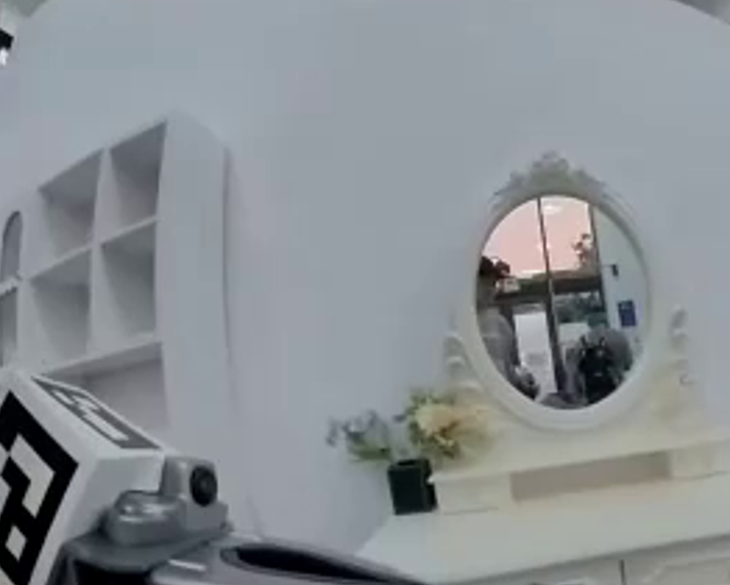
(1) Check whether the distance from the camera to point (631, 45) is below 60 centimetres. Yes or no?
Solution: no
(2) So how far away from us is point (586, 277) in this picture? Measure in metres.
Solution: ~1.016 metres
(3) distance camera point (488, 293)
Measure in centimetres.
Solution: ~110.4 centimetres
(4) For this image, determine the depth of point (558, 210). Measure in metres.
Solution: ~1.072 metres
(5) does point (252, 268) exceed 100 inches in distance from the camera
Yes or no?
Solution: no
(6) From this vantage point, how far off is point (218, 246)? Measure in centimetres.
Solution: ~143.9 centimetres
